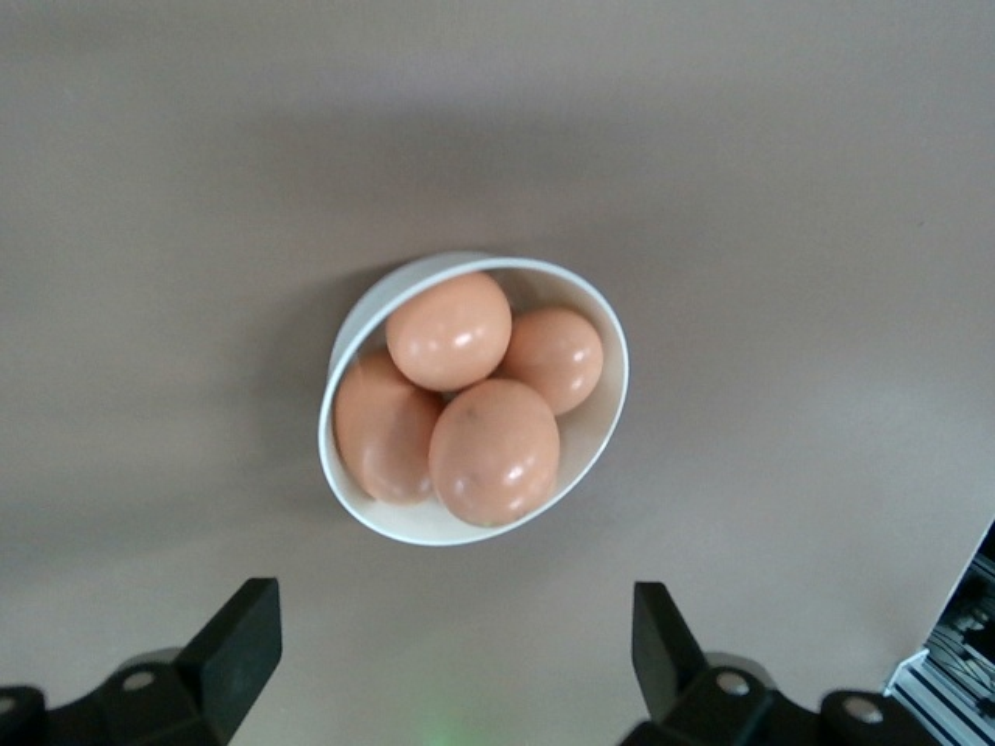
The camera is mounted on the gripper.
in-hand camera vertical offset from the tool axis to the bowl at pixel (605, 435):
2.5 centimeters up
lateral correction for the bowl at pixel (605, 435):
right
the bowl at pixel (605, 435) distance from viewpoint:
24.5 centimeters
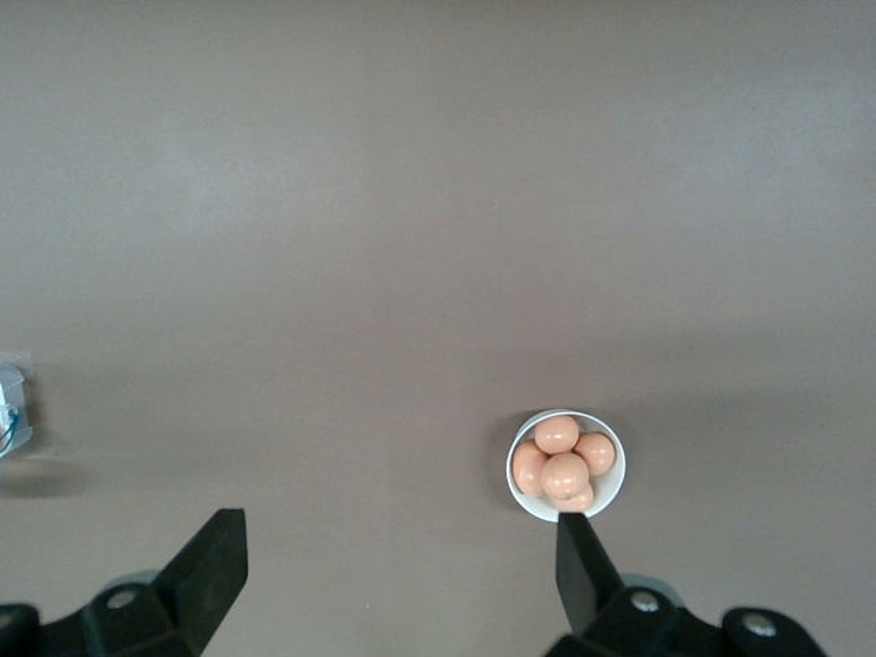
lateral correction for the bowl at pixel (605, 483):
right
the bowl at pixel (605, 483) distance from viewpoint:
53.2 centimeters
